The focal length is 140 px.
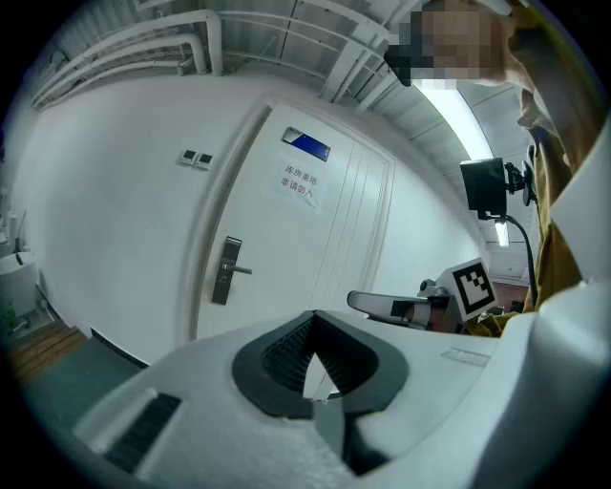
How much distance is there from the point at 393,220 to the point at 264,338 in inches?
45.13

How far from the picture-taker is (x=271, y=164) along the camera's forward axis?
68.3 centimetres

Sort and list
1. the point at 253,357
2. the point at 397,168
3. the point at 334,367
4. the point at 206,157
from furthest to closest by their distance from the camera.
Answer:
the point at 397,168
the point at 206,157
the point at 334,367
the point at 253,357

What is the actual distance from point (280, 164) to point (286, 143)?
0.464 feet

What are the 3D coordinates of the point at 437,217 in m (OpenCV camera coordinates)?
(1.360, -0.275, 1.182)

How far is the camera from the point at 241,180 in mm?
639

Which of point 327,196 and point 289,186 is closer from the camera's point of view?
point 289,186

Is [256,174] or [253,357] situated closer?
[253,357]

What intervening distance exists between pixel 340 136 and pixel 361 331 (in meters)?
1.084

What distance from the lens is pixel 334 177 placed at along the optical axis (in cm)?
81.1

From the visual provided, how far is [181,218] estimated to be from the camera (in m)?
0.601

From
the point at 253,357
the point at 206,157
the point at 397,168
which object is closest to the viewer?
the point at 253,357

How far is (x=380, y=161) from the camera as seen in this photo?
94.0 cm

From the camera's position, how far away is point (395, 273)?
3.233 feet

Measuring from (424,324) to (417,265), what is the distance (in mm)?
1250

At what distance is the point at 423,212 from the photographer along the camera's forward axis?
109.6 centimetres

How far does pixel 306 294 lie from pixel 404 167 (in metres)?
1.286

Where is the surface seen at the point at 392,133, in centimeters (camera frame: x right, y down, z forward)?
(77.7, -99.9, 99.7)

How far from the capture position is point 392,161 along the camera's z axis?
0.975 m

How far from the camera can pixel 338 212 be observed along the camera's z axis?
827 millimetres

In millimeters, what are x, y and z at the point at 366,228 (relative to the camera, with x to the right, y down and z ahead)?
(389, -98, 902)

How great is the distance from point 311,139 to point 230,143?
466mm

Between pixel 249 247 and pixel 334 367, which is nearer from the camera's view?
pixel 334 367
